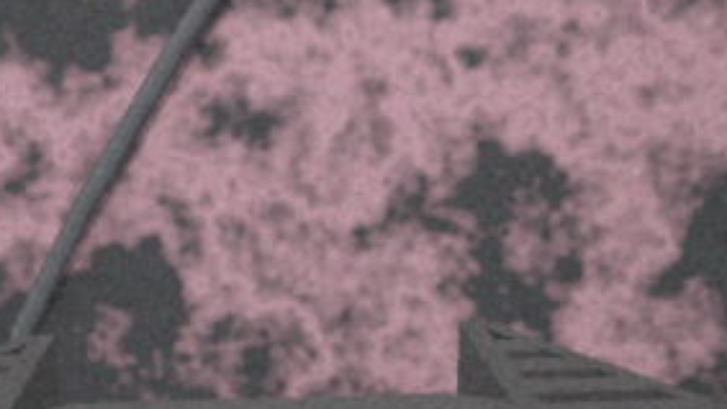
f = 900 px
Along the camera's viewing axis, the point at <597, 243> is 25 cm out.
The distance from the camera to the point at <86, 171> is 23 cm.
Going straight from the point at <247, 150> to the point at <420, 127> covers 5 cm.
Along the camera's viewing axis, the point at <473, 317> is 25 cm out.
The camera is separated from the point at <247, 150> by 24 cm.
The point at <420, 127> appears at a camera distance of 24 cm.
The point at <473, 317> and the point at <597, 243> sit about 4 cm from each other.
